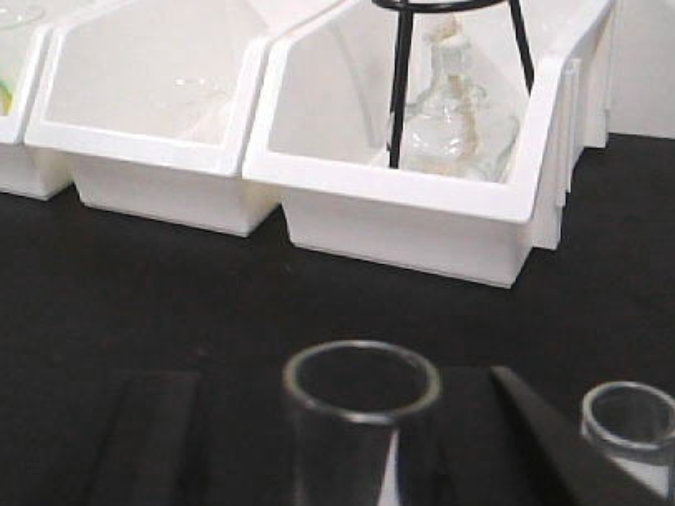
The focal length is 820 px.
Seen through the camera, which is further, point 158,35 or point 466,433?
point 158,35

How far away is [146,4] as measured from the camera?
56.5cm

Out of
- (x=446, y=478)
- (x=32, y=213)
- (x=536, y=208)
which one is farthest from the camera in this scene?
(x=32, y=213)

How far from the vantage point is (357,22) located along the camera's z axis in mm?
510

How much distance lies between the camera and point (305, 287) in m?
0.436

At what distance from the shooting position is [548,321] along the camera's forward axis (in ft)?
1.319

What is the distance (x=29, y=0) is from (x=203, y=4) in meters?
0.160

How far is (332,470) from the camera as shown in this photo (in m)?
0.105

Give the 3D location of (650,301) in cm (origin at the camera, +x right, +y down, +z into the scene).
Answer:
(15.2, 2.3, 41.2)

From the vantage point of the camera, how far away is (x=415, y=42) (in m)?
0.467

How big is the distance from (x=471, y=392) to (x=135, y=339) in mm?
323

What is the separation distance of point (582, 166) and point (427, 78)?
5.11 inches

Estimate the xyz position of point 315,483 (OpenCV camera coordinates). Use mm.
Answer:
(-3, 30, 108)

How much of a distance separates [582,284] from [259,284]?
0.166 metres

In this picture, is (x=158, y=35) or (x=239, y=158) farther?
(x=158, y=35)

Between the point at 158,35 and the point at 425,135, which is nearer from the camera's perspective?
the point at 425,135

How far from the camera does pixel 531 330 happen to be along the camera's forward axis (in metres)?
0.397

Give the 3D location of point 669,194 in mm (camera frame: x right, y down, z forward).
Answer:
(197, -35, 501)

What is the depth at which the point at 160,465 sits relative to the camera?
9.0cm

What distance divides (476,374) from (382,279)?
1.088ft

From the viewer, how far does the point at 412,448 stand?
0.097 m

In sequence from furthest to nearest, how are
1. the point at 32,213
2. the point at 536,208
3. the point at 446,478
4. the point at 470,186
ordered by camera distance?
the point at 32,213 > the point at 536,208 > the point at 470,186 > the point at 446,478

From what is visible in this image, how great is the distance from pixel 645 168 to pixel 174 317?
0.313 meters
